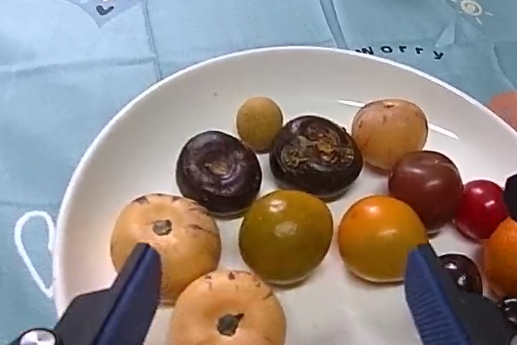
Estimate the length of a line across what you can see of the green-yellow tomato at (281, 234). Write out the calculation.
Real size ≈ 3.8 cm
Edge pixels: (246, 214), (323, 258)
Size in the image = √((323 − 246)² + (258 − 214)²) = 89 px
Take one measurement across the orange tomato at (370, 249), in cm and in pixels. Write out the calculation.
Real size ≈ 3.9 cm
Edge pixels: (353, 276), (401, 202)
Size in the image = √((401 − 353)² + (276 − 202)²) = 88 px
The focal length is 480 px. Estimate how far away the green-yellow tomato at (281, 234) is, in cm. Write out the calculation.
Distance = focal length × real size ÷ size in the image = 480 × 3.8 ÷ 89 = 20.5 cm
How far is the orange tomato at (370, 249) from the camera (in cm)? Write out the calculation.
Distance = focal length × real size ÷ size in the image = 480 × 3.9 ÷ 88 = 21.3 cm
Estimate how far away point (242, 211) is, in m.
0.218
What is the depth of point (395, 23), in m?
0.383
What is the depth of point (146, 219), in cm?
18.1
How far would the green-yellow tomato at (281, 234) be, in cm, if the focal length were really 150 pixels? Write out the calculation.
Distance = focal length × real size ÷ size in the image = 150 × 3.8 ÷ 89 = 6.4 cm
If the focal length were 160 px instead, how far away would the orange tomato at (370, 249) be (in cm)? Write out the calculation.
Distance = focal length × real size ÷ size in the image = 160 × 3.9 ÷ 88 = 7.1 cm
